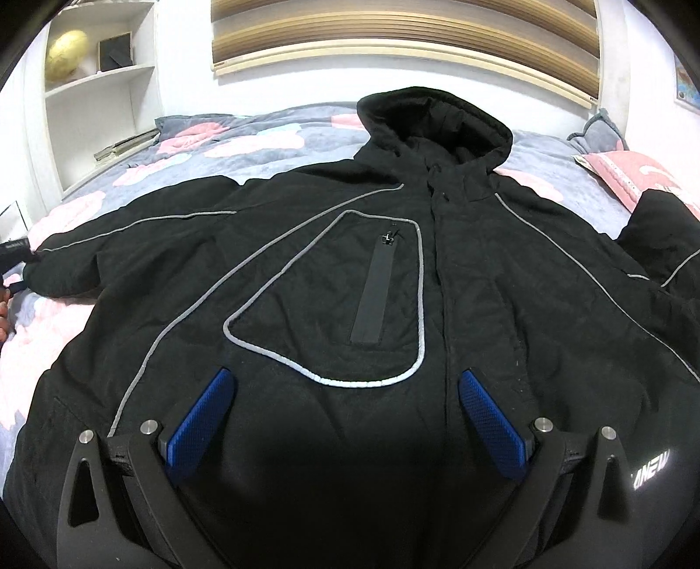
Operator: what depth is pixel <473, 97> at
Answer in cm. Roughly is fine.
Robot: Roughly 64 cm.
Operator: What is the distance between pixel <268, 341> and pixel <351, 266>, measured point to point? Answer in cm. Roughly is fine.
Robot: Around 8 cm.
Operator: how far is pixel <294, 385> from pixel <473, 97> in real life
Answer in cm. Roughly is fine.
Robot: About 95 cm.
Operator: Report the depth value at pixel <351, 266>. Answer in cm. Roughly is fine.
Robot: Somewhere near 19 cm.
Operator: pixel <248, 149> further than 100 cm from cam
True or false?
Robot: false
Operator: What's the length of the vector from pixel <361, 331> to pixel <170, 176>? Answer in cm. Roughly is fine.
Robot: It comes to 50 cm.
